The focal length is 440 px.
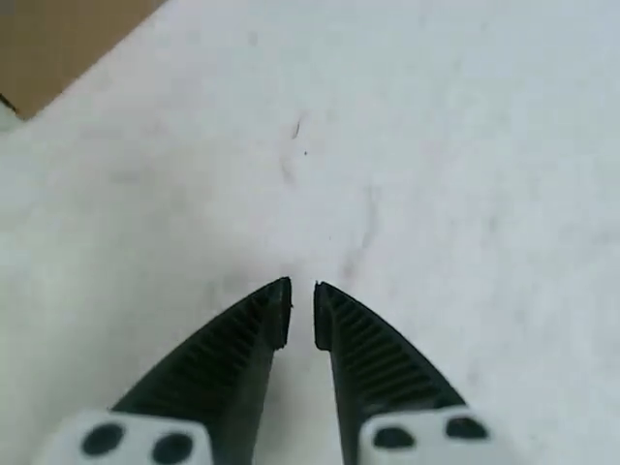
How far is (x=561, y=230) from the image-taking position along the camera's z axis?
0.16 metres

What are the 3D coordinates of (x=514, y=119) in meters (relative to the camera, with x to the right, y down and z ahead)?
(0.079, -0.046, 0.177)

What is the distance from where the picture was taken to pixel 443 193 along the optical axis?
0.548ft

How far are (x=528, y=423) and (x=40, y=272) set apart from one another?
17.4cm

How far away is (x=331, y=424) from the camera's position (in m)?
0.14

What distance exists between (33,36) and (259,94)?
3.56 inches

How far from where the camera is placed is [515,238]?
160 mm

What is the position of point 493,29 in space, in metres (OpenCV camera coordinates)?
(0.077, -0.090, 0.194)

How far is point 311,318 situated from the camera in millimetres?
150

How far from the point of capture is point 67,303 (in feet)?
0.51

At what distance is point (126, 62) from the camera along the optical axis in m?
0.19

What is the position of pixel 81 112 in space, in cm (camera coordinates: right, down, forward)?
(-9.9, -5.0, 18.3)

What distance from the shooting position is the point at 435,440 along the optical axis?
0.07m

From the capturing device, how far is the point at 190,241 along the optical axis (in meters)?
0.16

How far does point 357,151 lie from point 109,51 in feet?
0.40

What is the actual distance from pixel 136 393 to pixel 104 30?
0.17 metres

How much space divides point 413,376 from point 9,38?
0.19 meters

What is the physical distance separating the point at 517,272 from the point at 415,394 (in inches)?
3.36
